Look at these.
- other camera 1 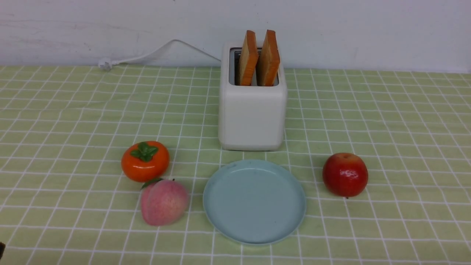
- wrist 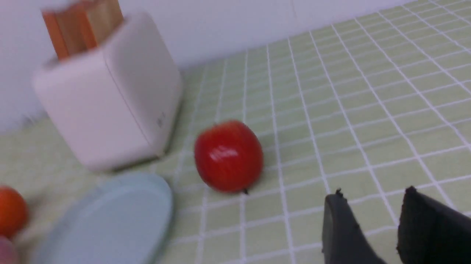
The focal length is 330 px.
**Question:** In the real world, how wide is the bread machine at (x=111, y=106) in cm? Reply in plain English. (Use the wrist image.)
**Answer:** Just about 17cm.

